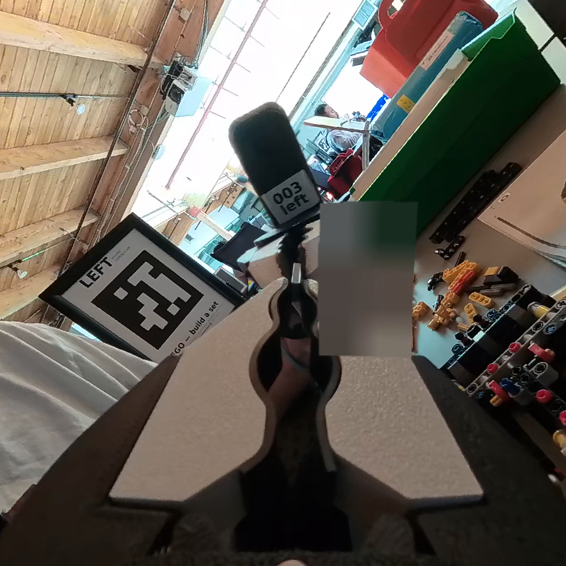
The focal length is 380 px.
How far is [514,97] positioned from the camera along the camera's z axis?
48.4 cm

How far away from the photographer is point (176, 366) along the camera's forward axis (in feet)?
0.301

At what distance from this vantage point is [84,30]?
403.8cm

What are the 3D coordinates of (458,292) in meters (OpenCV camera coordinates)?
(0.160, 0.013, 0.342)

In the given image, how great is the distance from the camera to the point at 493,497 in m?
0.059

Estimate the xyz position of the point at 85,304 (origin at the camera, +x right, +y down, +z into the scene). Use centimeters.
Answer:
(-36.7, 5.0, 72.8)

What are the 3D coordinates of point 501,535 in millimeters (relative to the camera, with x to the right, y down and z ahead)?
(34, 39, 53)

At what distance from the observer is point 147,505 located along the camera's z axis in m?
0.060

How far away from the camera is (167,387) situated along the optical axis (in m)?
0.085

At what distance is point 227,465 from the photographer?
6.6 centimetres

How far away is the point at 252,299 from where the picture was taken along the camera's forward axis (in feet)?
0.392

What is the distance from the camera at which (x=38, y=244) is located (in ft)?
15.602
